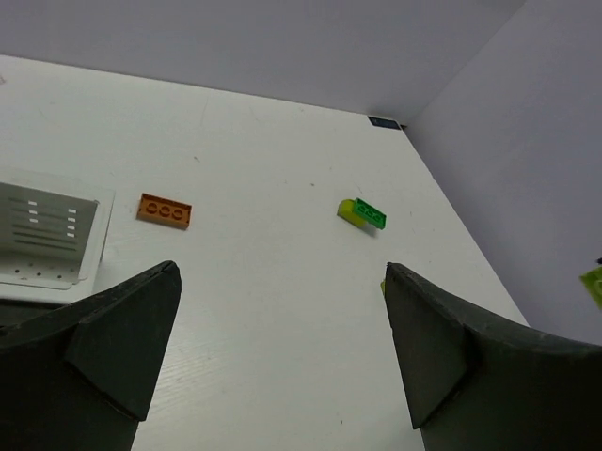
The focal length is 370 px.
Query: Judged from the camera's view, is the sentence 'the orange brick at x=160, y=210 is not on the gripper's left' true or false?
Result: false
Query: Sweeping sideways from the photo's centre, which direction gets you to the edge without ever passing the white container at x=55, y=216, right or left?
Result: right
